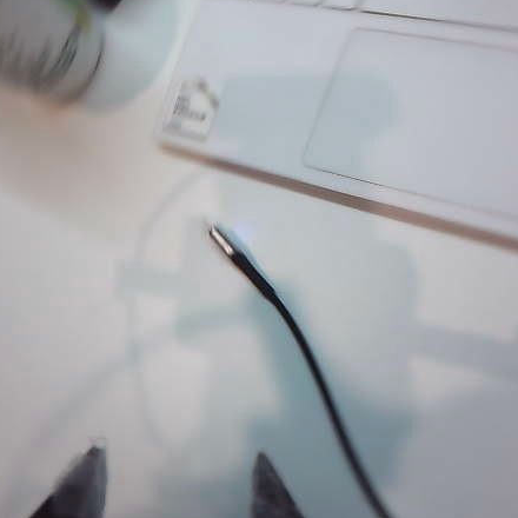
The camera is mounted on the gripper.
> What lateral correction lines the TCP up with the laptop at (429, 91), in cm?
Right 9.3 centimetres
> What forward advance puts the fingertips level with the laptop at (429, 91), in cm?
17.4 centimetres
